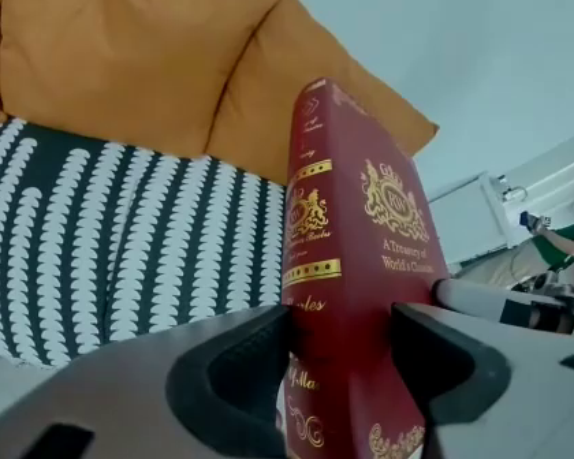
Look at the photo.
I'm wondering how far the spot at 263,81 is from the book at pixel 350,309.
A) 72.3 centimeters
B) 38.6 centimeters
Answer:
B
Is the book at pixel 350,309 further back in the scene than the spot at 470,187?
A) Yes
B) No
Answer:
B
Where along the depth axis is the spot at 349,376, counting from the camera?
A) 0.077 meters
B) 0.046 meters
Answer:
A
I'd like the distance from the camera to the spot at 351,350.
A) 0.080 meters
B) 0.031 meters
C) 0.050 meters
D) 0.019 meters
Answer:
A
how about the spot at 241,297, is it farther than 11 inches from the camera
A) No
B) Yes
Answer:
B
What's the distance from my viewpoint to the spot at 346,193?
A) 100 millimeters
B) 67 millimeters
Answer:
A
